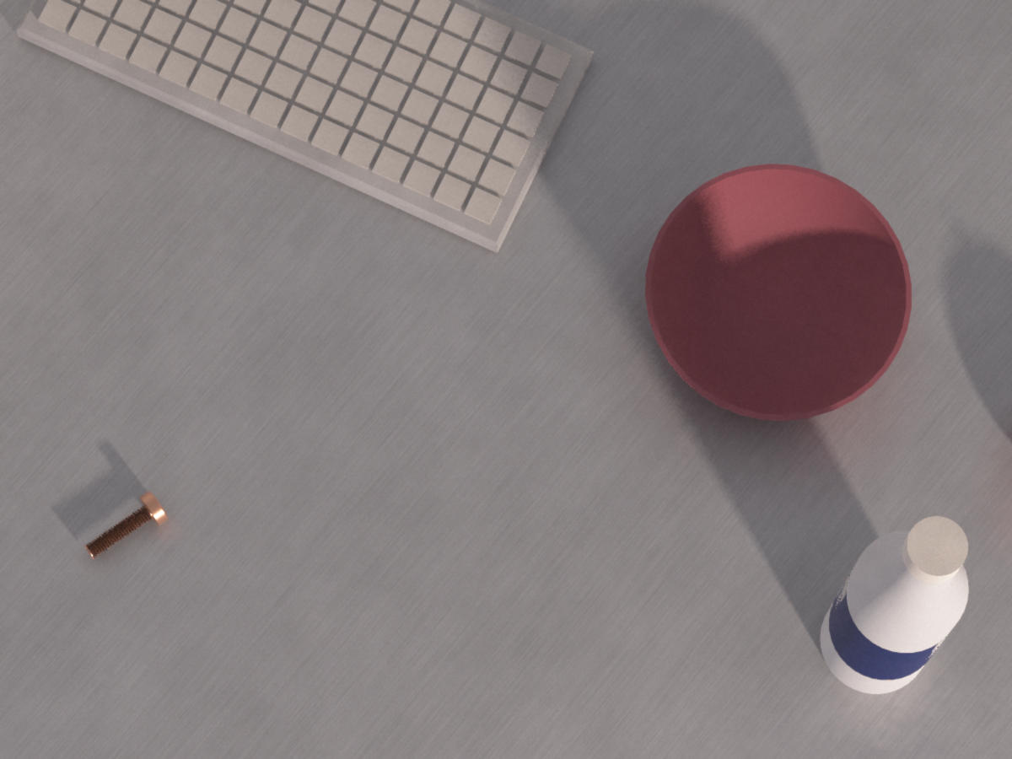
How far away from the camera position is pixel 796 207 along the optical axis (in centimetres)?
205.1

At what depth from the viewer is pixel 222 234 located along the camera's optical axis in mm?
2059

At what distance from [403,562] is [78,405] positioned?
7.90 inches

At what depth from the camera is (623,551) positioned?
6.621ft

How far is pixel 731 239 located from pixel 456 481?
8.17 inches

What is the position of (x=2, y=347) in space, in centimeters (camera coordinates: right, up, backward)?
(-28.0, 1.8, -203.6)

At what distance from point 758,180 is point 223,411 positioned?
32.4 cm

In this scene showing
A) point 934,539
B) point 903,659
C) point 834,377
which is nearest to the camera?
point 934,539

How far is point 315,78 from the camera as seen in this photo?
2.07 meters

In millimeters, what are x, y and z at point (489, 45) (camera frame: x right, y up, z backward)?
(-9, 190, -2077)

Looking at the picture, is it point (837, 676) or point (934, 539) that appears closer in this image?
point (934, 539)

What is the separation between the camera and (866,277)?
6.709 ft

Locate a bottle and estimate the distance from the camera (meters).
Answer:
(896, 606), 1.845 meters

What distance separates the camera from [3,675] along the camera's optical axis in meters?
1.99

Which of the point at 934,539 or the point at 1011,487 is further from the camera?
the point at 1011,487

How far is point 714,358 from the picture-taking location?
2.04 metres

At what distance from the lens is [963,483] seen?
2036 mm

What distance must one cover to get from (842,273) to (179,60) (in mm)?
393
